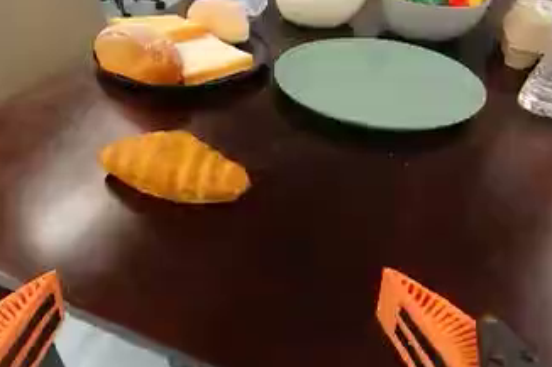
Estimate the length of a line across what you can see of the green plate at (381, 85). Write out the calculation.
Physical size ≈ 24.9 cm
Edges: (274, 72), (484, 98)
Size in the image = √((484 - 274)² + (98 - 72)²) = 212 px
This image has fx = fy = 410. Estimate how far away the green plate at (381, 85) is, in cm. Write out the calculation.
Depth = focal length · physical size / size in the image = 410 · 24.9 / 212 = 48.2 cm
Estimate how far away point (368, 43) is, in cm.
61.1
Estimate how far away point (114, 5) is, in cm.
301.4
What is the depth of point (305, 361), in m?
0.248
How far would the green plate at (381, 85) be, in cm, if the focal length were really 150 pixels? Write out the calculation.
Depth = focal length · physical size / size in the image = 150 · 24.9 / 212 = 17.6 cm
